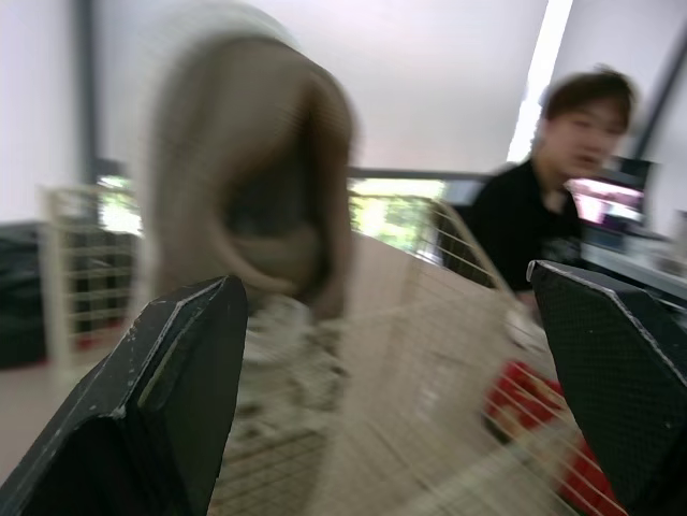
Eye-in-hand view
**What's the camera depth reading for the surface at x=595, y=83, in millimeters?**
882

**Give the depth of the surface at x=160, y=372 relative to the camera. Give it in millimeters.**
61

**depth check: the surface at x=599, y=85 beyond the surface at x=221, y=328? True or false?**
true

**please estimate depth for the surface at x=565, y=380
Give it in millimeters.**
87

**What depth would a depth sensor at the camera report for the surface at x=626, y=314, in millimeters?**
67

